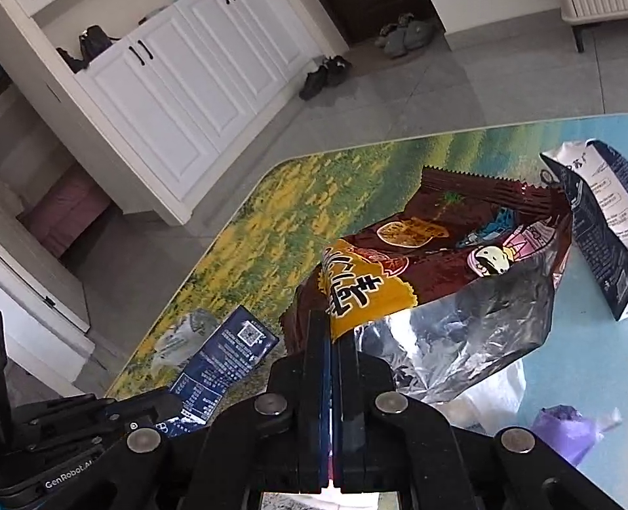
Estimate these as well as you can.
From the look of it, the spot at <229, 60> is 209.7 centimeters from the camera.
The range from the camera to the spot at <512, 117> is 108.7 centimeters.
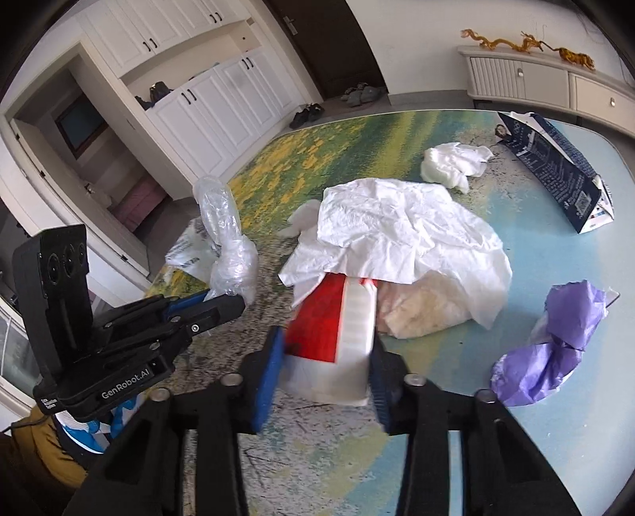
From the look of it, the spot at <263, 273> is 20.2 centimeters from the camera.
The range from the camera to the spot at <306, 86> is 202.6 centimeters.
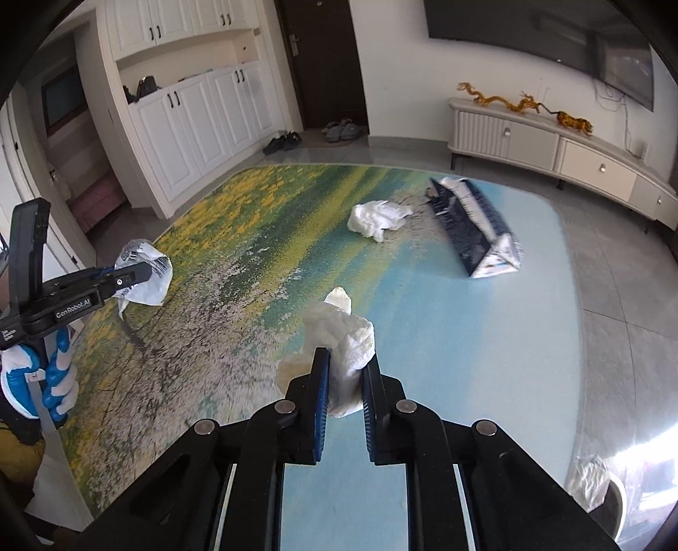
From the look of it, the spot at <287, 188> is 37.2 centimeters from the camera.
The range from the camera to the spot at <504, 331> is 16.8 centimeters.
